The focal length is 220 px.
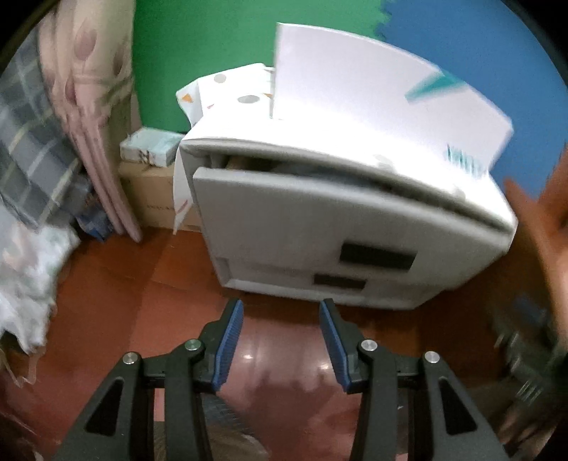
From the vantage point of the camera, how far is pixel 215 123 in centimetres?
22.2

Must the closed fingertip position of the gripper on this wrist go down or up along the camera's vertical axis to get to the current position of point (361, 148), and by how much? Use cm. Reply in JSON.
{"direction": "up", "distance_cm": 14.0}

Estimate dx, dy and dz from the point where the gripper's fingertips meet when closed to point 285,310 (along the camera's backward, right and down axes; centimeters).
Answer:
(-45.5, 1.3, 14.9)

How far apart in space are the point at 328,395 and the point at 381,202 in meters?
0.498

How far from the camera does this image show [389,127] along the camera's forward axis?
0.214 meters

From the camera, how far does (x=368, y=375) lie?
6.4 centimetres

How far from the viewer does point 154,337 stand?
502mm

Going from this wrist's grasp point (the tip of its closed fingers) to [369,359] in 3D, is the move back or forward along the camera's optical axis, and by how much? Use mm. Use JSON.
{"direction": "back", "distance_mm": 61}

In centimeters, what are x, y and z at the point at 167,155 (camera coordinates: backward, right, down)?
(-52.5, -32.0, -24.9)

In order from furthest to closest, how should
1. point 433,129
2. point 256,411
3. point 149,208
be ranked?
point 149,208 > point 256,411 > point 433,129

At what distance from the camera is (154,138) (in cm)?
54.3

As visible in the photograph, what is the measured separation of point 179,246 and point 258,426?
0.588 metres

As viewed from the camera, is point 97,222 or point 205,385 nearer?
point 205,385

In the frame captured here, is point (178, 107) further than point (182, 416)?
Yes

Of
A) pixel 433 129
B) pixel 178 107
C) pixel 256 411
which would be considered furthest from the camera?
pixel 178 107

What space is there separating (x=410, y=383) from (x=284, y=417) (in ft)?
1.726

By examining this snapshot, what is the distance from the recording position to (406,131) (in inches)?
8.34

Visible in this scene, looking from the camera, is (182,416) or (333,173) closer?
(182,416)

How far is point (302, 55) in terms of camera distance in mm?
169

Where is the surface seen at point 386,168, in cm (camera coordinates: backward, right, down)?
(-20.4, 11.3, -7.9)

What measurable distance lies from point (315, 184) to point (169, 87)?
1.941 ft

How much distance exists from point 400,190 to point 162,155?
23.18 inches

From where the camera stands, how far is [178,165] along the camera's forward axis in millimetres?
265

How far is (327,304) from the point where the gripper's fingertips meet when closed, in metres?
0.034

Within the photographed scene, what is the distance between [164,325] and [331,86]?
2.135 ft

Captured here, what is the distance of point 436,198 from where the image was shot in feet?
0.730

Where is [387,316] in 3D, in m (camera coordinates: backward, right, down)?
(-0.585, 0.326, 0.221)
